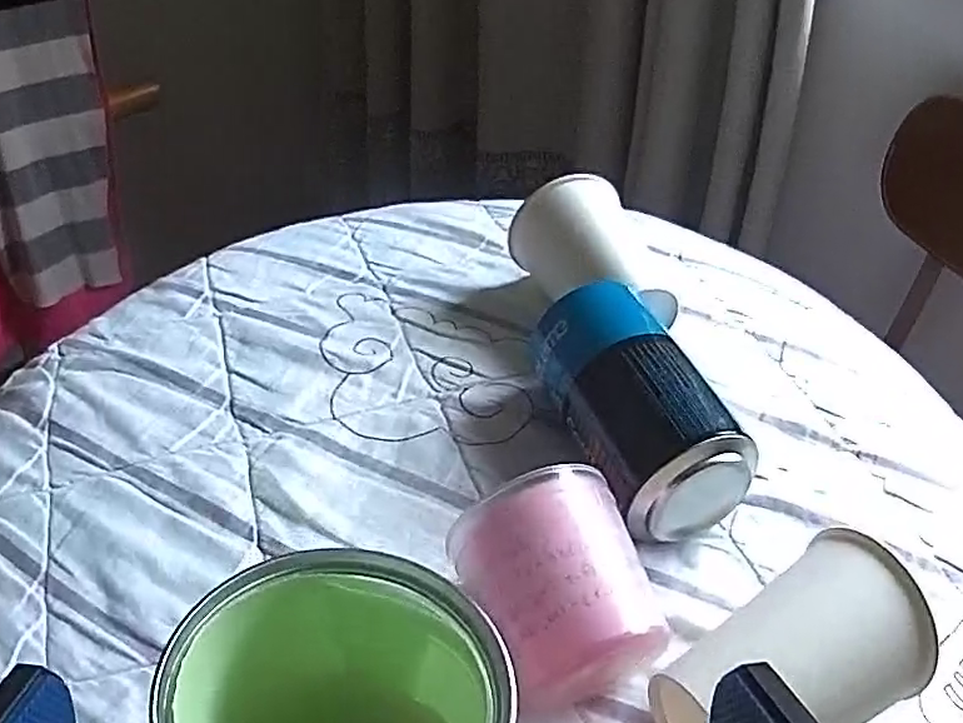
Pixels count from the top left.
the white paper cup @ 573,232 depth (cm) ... 38.4
